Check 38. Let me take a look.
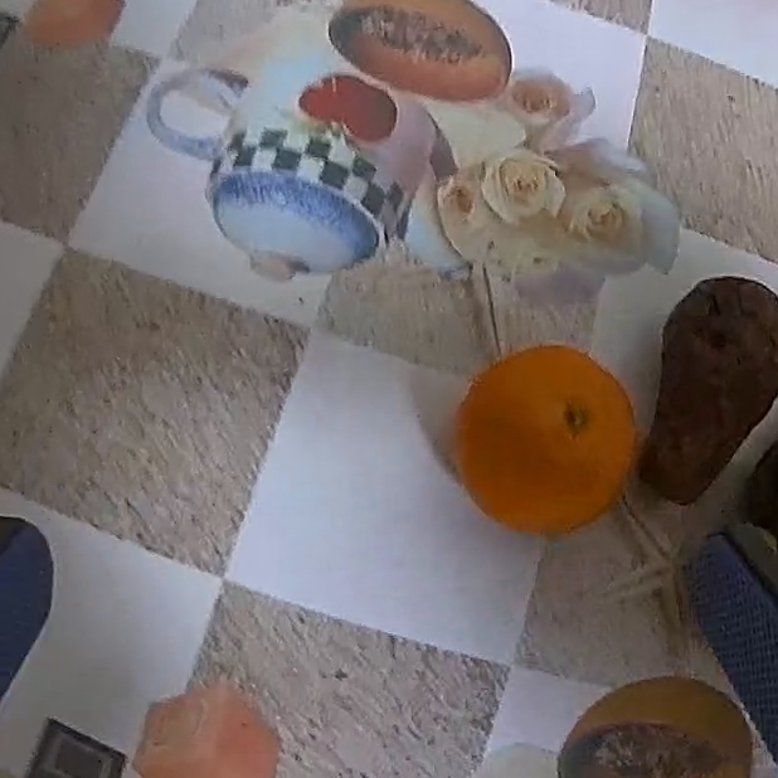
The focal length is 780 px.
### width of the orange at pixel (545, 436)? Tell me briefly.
About 3.8 centimetres across.

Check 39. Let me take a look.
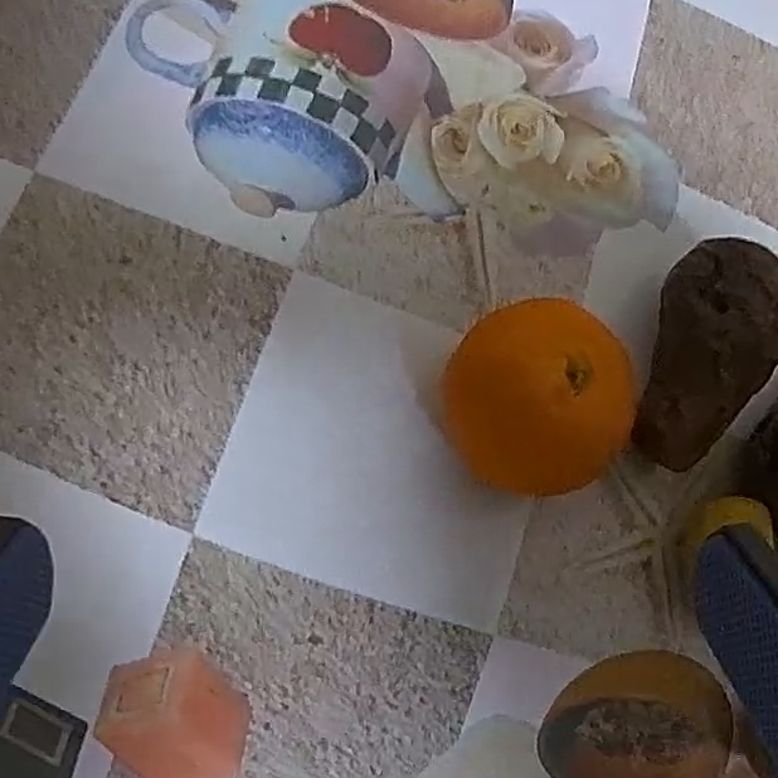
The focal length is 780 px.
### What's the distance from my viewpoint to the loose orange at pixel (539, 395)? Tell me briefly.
Close to 13.7 centimetres.

